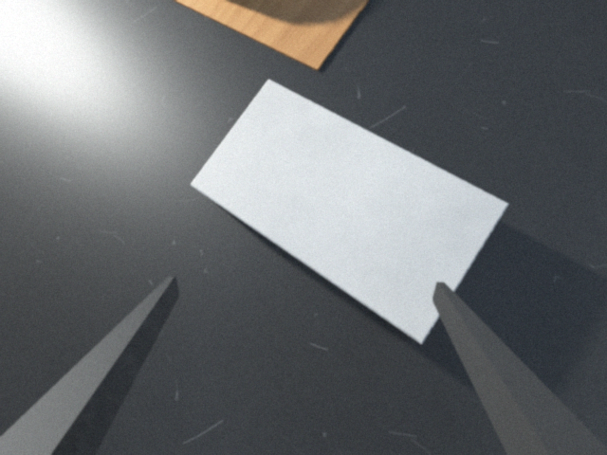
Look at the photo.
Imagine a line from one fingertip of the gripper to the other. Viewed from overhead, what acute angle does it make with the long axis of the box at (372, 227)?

34°

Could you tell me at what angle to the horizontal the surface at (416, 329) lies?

0°

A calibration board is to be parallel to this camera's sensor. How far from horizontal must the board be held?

16°

